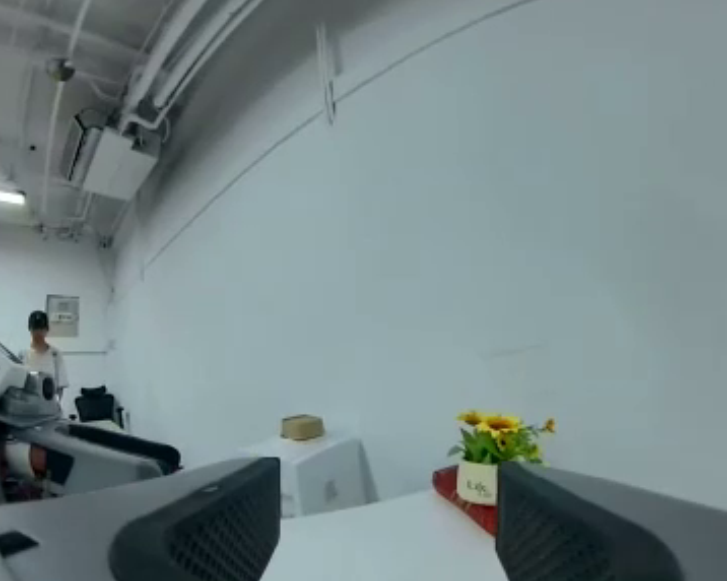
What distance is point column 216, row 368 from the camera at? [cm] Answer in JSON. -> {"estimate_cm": 164.7}
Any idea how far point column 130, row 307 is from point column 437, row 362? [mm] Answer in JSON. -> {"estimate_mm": 3565}
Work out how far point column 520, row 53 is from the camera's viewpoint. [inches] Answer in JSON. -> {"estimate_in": 30.8}
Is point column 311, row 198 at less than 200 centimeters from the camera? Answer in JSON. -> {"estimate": true}
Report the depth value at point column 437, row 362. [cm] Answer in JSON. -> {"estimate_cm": 85.1}
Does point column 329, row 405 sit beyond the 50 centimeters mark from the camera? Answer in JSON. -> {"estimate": true}
